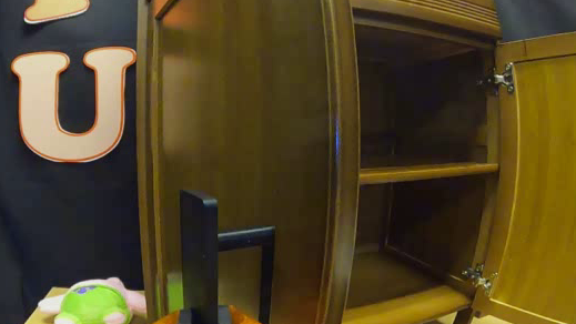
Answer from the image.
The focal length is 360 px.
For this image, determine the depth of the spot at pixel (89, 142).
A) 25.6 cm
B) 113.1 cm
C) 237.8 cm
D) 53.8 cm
A) 25.6 cm
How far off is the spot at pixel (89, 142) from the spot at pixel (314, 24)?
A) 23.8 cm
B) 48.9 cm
A) 23.8 cm
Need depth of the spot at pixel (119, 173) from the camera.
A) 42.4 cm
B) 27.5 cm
B) 27.5 cm
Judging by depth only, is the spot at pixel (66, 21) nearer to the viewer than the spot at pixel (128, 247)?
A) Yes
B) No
A) Yes
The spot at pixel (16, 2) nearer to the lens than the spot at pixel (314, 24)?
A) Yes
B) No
B) No
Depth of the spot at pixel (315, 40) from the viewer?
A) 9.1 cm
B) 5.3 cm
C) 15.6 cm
A) 9.1 cm
